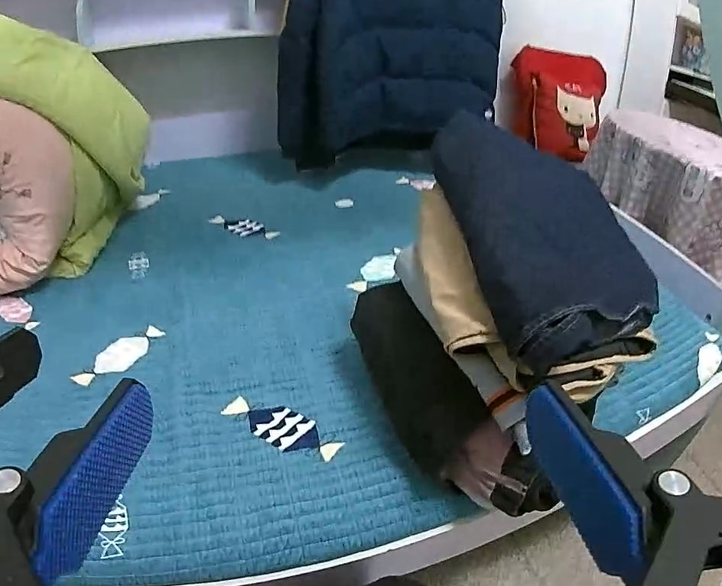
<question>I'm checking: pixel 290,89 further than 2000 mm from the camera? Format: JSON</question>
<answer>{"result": false}</answer>
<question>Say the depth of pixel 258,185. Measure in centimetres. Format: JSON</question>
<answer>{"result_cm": 119.8}</answer>
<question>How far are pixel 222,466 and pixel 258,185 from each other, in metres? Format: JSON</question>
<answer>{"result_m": 0.844}</answer>
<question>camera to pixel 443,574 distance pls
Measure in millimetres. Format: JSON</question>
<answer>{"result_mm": 809}</answer>
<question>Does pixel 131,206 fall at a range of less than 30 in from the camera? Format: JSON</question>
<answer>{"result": false}</answer>
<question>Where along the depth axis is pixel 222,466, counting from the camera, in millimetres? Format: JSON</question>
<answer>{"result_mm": 525}</answer>
